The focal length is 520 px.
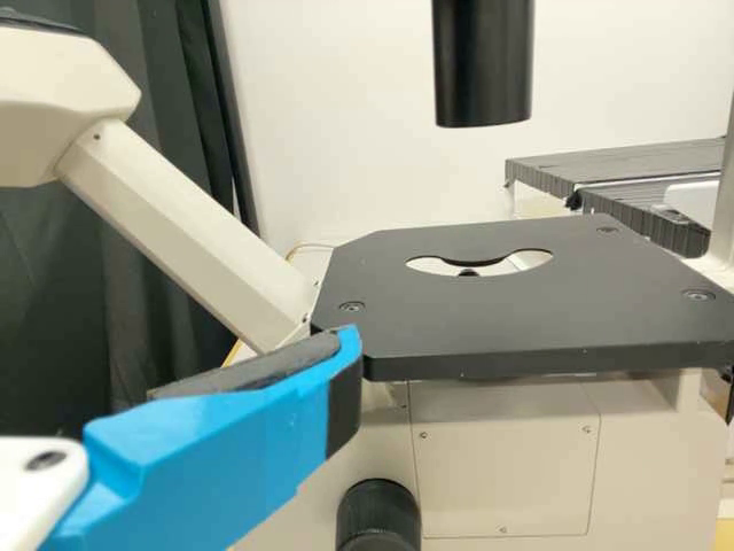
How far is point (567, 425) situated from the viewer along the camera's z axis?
0.220 m
